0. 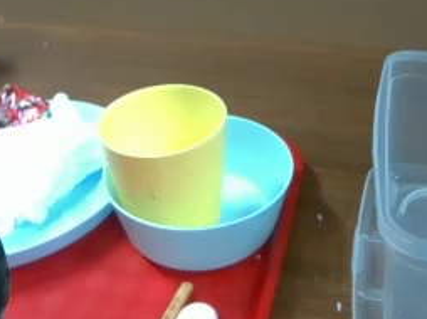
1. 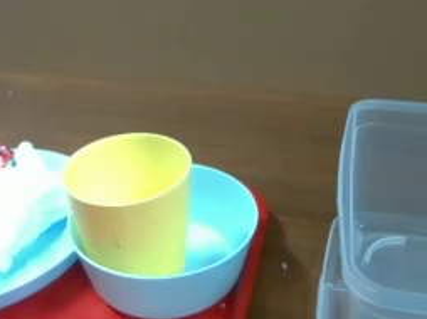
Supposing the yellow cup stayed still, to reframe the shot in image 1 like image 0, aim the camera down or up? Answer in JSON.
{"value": "down"}

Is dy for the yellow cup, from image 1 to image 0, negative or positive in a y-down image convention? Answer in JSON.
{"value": "negative"}

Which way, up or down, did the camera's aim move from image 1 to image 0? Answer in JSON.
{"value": "down"}

